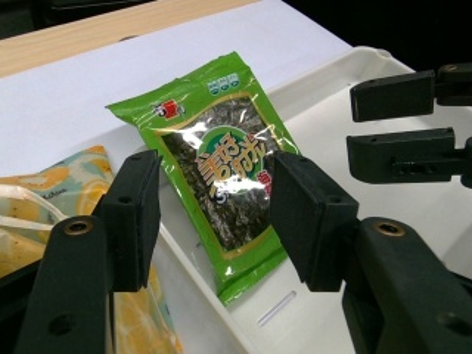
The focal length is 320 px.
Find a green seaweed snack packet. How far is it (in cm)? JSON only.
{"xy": [207, 120], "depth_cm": 22.4}
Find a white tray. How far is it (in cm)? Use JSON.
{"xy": [438, 208], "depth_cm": 27.3}
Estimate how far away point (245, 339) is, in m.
0.167
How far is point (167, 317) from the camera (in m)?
0.188
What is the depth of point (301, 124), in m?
0.315
